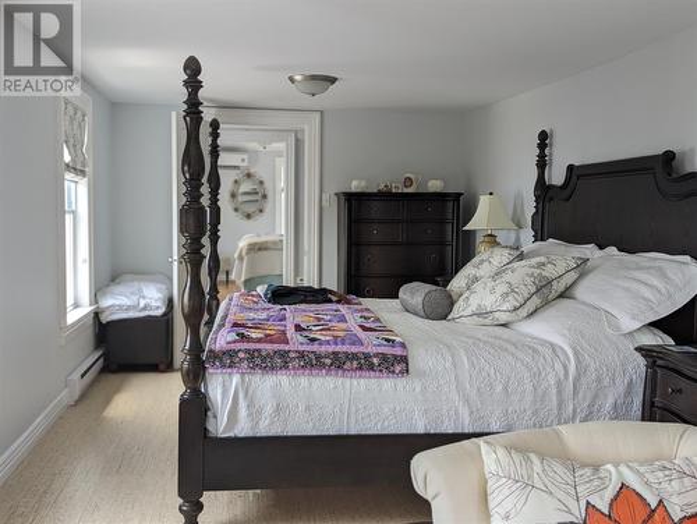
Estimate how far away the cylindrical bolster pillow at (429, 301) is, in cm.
347.1
